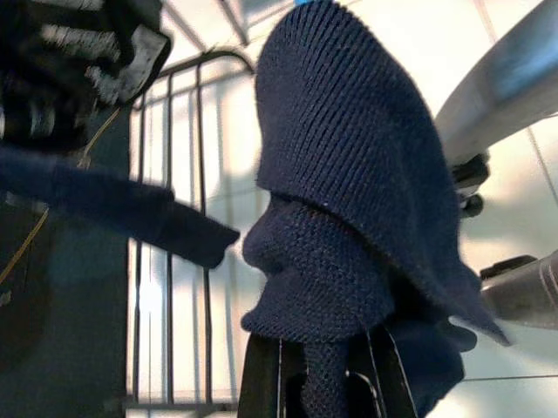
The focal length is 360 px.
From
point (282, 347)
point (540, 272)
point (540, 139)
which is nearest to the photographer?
point (282, 347)

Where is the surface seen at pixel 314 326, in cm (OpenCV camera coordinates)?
(0.6, 2.2, 6.5)

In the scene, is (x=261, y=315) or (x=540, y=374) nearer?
(x=261, y=315)

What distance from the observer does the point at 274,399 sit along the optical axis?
6.1 cm

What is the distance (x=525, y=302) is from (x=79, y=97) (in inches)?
26.05

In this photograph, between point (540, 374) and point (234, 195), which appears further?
point (234, 195)

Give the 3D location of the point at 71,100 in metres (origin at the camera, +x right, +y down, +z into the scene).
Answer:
(-0.313, -0.159, 0.527)

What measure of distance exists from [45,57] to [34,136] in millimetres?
120

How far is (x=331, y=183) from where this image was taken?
6.5cm

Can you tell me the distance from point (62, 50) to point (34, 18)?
0.045 m

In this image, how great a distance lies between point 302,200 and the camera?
0.068 m

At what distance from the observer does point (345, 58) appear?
0.224 ft

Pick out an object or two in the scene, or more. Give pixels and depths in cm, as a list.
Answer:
- navy knit fabric (340, 200): 6.4 cm

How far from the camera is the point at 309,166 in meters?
0.067

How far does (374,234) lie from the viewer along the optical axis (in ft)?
0.217

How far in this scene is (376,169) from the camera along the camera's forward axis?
6.8 centimetres

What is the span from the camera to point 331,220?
0.066 m
